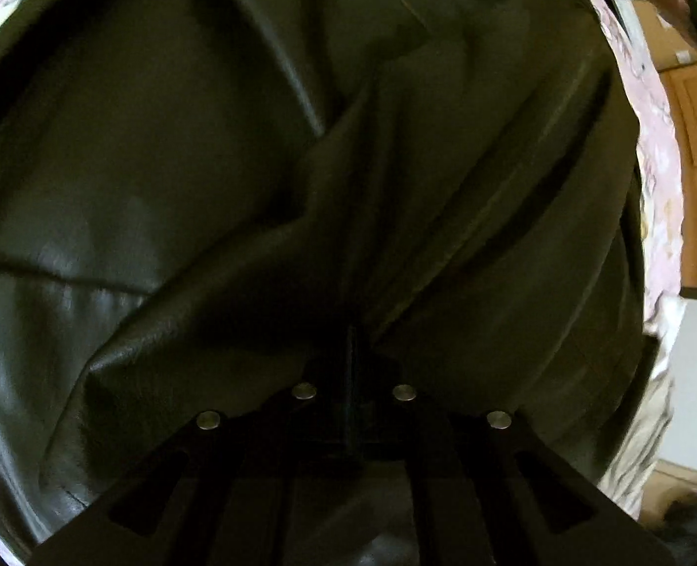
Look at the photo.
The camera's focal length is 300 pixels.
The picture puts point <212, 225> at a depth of 4.7 inches.
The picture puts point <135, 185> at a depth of 4.0 inches.
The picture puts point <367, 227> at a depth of 5.0 inches.
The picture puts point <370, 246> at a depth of 5.0 inches.
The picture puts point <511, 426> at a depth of 2.6 inches.
